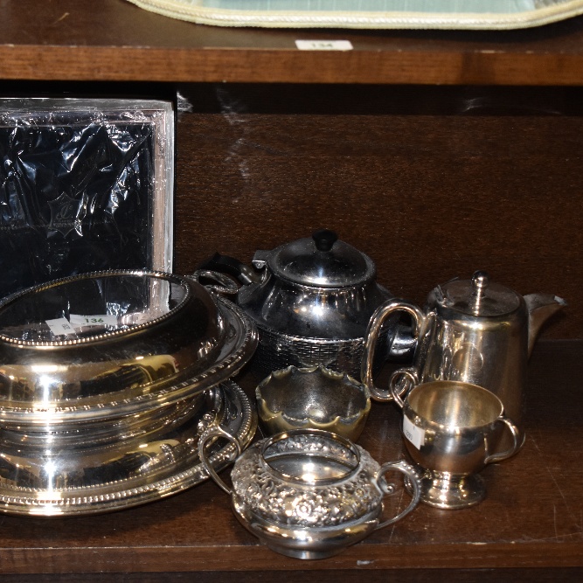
further back: the surface at (314, 55) or the silver plated teapot located at (313, 304) = silver plated teapot located at (313, 304)
the silver plated coffee pot located at (467, 339) camera depth (meters) = 1.45
the ornate silver sugar bowl located at (308, 490) observed depth (meters) = 1.33
lens-to-surface at (512, 39) distance (meters) = 1.30
measured depth of the oval silver serving dish located at (88, 350) (meters) = 1.38
measured depth of the surface at (67, 197) (meters) = 1.56
the surface at (275, 316) depth estimate (meters) = 1.52
